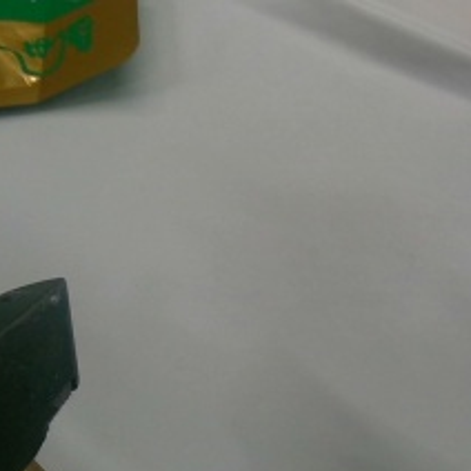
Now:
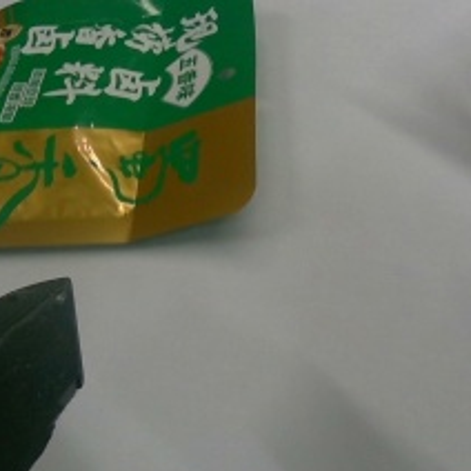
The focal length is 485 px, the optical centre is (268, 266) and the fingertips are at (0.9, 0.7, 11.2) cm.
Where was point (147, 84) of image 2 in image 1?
out of view
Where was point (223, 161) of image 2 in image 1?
[112, 30]
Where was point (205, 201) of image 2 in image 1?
[99, 60]
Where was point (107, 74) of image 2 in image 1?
out of view
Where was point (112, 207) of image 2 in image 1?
[20, 80]
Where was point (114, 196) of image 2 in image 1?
[21, 71]
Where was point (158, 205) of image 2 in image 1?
[61, 72]
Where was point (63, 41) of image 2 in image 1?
out of view
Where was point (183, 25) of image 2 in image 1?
out of view
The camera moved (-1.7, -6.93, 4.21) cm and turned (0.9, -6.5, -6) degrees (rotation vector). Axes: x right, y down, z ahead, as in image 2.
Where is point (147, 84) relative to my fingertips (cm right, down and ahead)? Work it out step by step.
Match in image 1: out of view, so can't triangulate
Depth by eye ≈ 22.6 cm
Right of the camera = (x − centre x) × depth ÷ focal length = (147 − 268) × 22.6 ÷ 485 = -5.6 cm
Down from the camera = (y − centre y) × depth ÷ focal length = (84 − 266) × 22.6 ÷ 485 = -8.5 cm
Offset = (right, down, depth) − fingertips = (-5.6, -8.5, 22.6) − (0.9, 0.7, 11.2) = (-6.5, -9.2, 11.4) cm
Between the fingers? no
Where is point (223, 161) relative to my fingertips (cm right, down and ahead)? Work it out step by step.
Match in image 1: (112, 30)
Lens distortion: small
Corrected for the turn = (112, 30) rotated by (-0.9, 6.5, 6) degrees = (196, 34)
Shift in y = 34 − 161 = -127 px
Pixels from centre = 34 − 266 = -232 px
Depth = (focal length × move down − pixels from centre × move ahead) ÷ shift = (485 × (-6.93) − (-232) × 4.21) ÷ (-127) = (-3361.05 − (-976.72)) ÷ (-127) = -2384.33 ÷ (-127) = 18.8 cm
Right of the camera = (x − centre x) × depth ÷ focal length = (223 − 268) × 18.8 ÷ 485 = -1.7 cm
Down from the camera = (y − centre y) × depth ÷ focal length = (161 − 266) × 18.8 ÷ 485 = -4.1 cm
Offset = (right, down, depth) − fingertips = (-1.7, -4.1, 18.8) − (0.9, 0.7, 11.2) = (-2.6, -4.8, 7.6) cm
Between the fingers? no
